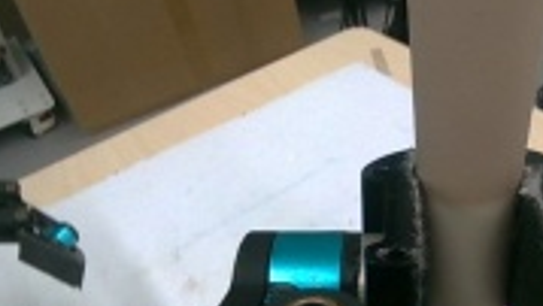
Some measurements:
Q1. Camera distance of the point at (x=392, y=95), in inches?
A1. about 24.1 in

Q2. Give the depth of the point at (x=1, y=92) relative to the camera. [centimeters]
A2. about 214.5 cm

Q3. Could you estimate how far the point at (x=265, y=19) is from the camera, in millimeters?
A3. about 2073 mm

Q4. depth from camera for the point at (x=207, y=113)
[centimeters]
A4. about 68.7 cm

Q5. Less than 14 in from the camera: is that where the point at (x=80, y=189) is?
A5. no

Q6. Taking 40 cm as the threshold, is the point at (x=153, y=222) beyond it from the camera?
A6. yes

